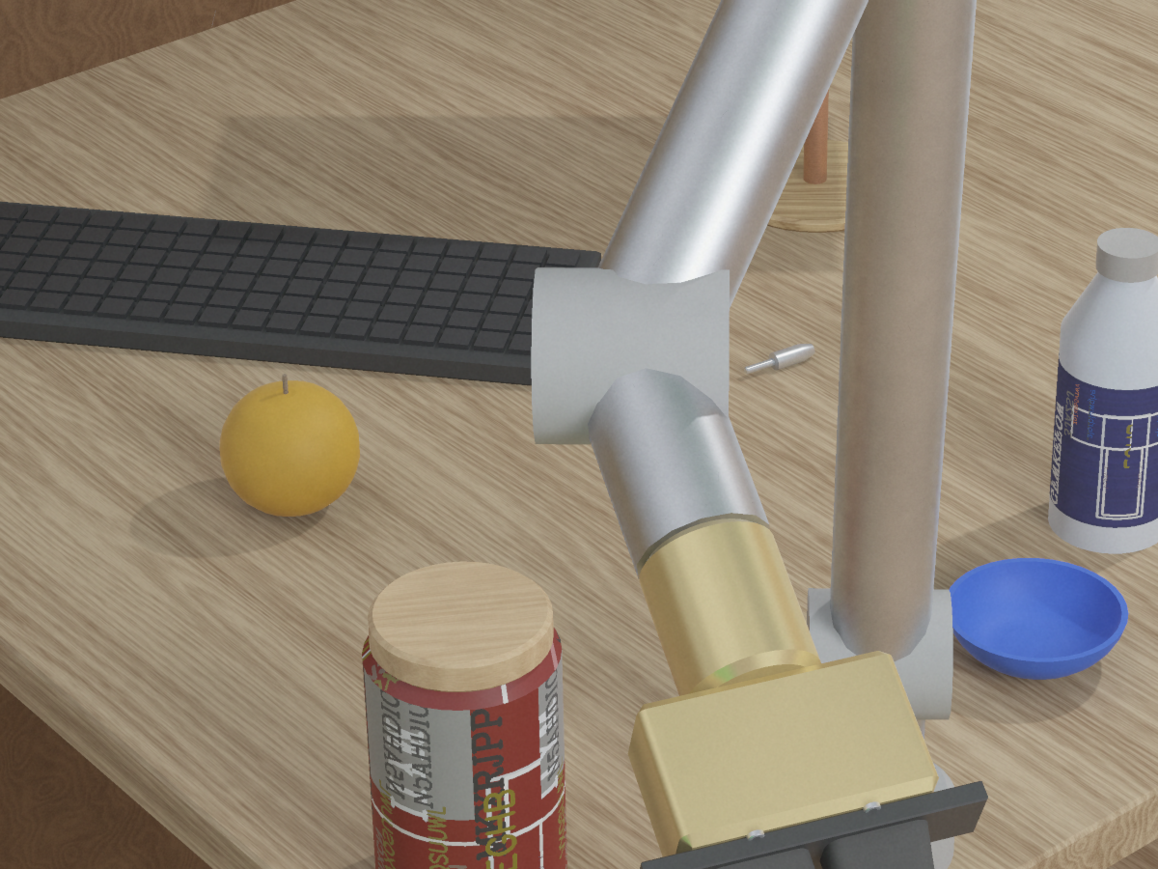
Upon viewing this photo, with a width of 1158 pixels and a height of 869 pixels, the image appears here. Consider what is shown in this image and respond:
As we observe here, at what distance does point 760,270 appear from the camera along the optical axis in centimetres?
188.8

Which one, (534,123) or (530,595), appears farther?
(534,123)

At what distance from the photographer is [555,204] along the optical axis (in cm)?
196.0

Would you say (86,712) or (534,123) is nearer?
(86,712)

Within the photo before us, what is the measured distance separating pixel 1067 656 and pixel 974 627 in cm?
6.3

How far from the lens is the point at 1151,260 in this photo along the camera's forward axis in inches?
62.04

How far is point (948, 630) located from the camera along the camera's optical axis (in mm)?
1370

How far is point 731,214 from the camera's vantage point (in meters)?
1.009

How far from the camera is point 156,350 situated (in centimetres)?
182.1

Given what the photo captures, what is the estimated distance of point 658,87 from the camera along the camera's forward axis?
208.9cm

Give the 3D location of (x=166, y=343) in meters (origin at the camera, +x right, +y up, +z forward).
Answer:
(-0.222, 0.049, 1.817)

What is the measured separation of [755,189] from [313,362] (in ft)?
2.677

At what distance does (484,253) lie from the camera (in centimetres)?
187.6

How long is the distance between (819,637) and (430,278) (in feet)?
1.789

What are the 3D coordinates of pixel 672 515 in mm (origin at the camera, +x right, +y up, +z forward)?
(27, -23, 968)

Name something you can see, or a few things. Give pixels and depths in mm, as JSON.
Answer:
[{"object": "bowl", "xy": [1036, 617], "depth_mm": 1589}, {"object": "keyboard", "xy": [272, 292], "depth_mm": 1843}]

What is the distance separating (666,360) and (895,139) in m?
0.212
